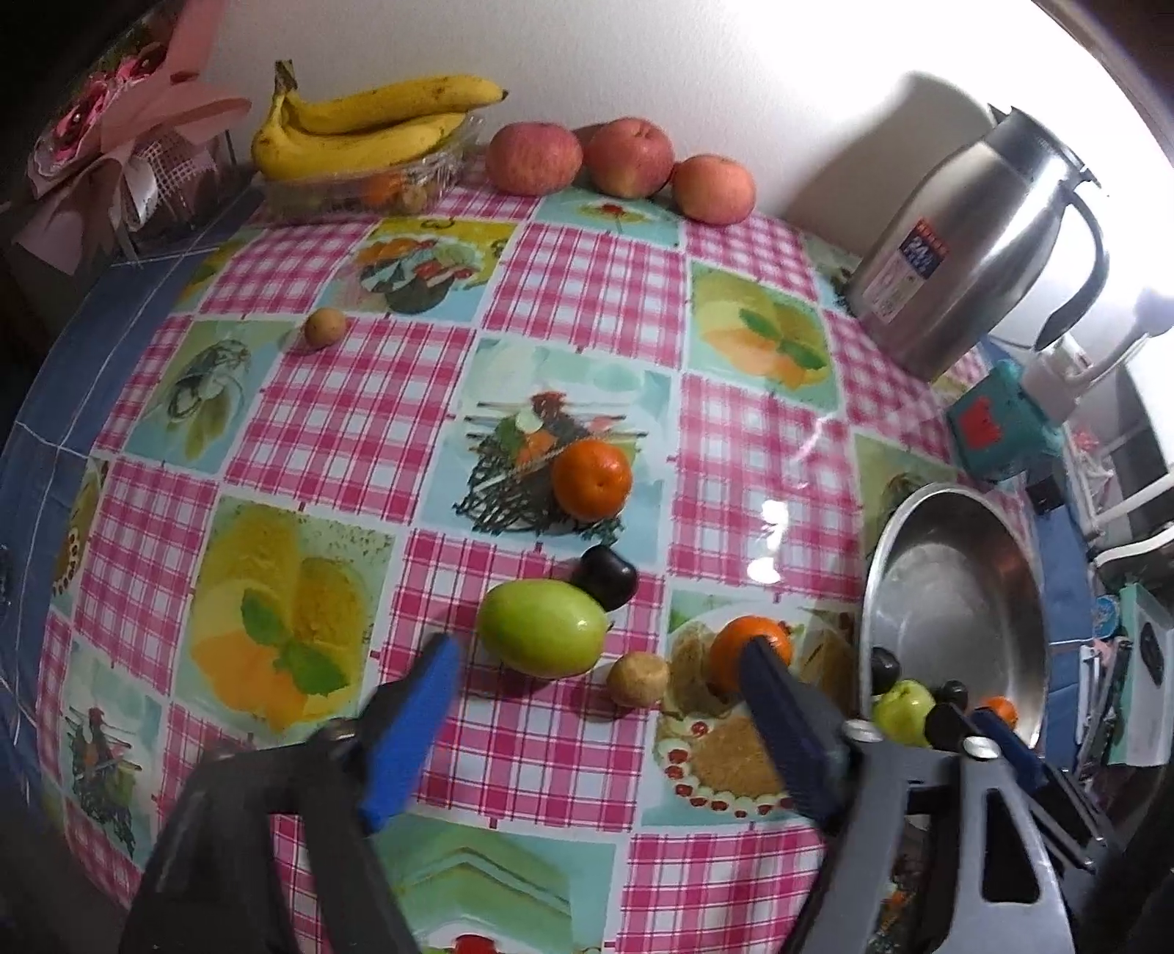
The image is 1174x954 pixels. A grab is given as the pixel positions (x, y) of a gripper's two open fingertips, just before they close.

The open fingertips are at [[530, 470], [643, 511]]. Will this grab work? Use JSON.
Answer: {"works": true}

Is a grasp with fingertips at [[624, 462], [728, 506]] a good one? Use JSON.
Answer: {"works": false, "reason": "finger_hits_object"}

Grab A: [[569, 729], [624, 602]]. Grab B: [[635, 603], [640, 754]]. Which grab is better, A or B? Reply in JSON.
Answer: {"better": "B", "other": "slips"}

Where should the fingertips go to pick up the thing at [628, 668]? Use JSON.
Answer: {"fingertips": [[622, 734], [641, 625]]}

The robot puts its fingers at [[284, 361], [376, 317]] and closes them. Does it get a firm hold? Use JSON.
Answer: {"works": true}

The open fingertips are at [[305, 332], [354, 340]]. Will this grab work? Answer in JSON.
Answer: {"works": true}

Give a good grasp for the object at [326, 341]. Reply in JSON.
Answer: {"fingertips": [[302, 330], [351, 349]]}

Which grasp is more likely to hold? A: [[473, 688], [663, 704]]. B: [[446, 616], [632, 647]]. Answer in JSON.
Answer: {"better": "B", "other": "slips"}

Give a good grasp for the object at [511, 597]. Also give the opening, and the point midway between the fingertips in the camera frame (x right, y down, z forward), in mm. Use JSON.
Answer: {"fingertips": [[533, 702], [547, 566]], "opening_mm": 60, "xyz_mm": [-23, 50, 186]}

